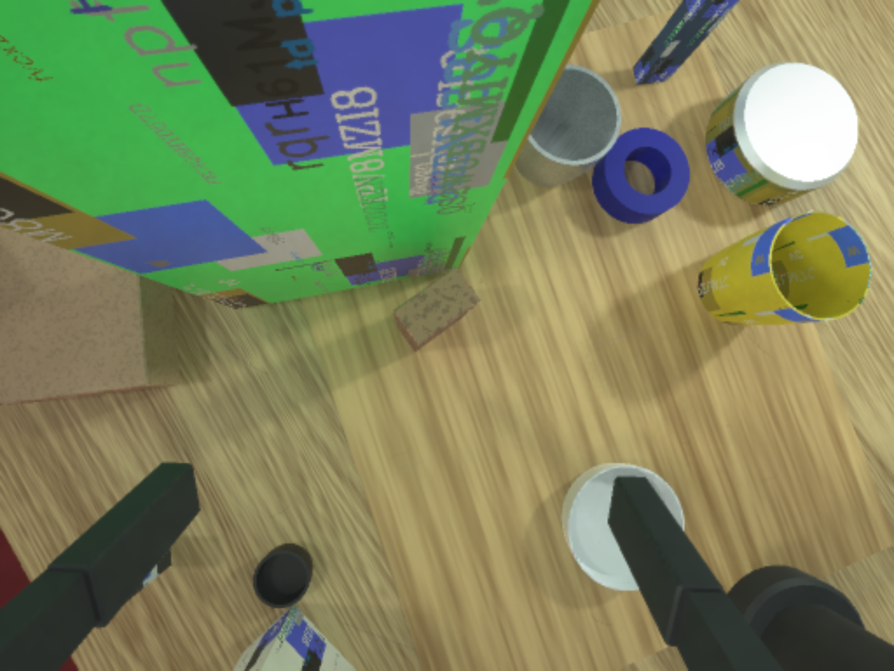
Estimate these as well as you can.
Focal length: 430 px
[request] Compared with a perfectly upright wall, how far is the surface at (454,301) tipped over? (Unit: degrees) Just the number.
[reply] 89
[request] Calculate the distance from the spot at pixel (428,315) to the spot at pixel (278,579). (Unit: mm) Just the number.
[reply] 185
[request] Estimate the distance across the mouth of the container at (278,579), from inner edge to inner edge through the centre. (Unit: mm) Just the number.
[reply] 28
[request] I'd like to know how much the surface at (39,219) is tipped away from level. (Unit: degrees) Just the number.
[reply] 90
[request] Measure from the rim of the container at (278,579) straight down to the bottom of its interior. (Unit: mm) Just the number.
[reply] 10
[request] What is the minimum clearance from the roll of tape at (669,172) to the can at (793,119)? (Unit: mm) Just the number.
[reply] 27
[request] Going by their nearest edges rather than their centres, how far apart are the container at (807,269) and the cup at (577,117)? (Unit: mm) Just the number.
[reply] 98
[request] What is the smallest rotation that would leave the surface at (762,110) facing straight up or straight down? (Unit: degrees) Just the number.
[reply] 0
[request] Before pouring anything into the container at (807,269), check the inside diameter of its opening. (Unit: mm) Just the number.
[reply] 58
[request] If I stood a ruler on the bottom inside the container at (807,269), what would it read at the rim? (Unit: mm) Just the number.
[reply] 55
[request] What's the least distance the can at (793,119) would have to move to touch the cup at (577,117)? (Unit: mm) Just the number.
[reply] 82
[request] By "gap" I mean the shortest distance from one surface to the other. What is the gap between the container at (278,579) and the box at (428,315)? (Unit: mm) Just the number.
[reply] 133
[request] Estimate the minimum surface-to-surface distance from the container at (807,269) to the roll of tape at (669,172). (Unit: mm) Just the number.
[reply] 42
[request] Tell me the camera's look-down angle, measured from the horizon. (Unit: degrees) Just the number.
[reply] 83
